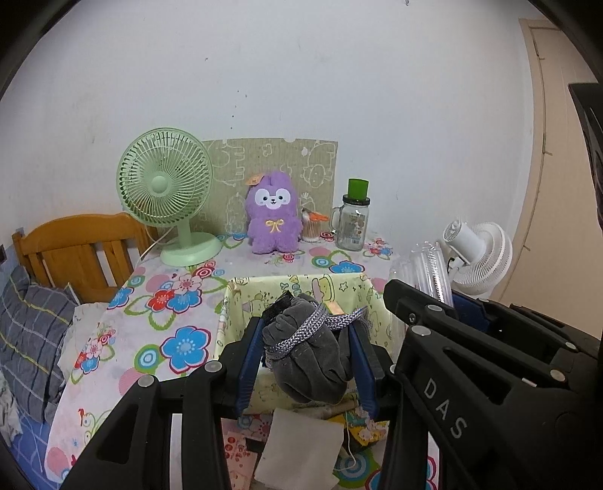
<question>How far is the spot at (473, 224) from the spot at (343, 280), in mm? Tell me briefly.</question>
<answer>They're about 880 mm apart.</answer>
<question>Estimate the camera's range to the spot at (263, 169). Answer in mm. Tell me briefly.</question>
<answer>It's 608 mm away.</answer>
<question>What's the distance from my viewpoint to the spot at (473, 224), in mm? Tell me briefly.</question>
<answer>Its depth is about 823 mm.</answer>
<question>How far are the spot at (442, 243) and the spot at (181, 255) from each other, in mm? Tell me briefly.</question>
<answer>Somewhere around 932 mm.</answer>
